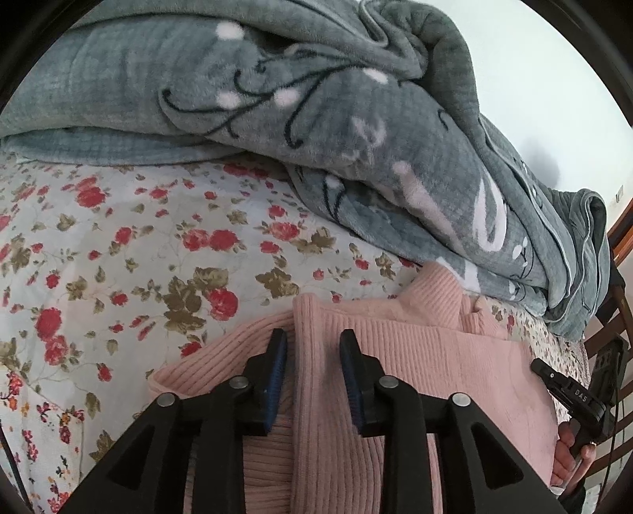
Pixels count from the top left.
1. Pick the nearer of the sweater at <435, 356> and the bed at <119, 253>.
bed
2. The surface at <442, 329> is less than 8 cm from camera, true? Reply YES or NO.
NO.
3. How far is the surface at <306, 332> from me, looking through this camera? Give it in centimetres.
11.3
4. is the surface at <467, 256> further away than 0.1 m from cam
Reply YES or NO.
YES.
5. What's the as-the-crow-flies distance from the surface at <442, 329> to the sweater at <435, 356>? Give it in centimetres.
2.6
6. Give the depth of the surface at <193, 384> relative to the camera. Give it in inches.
3.5
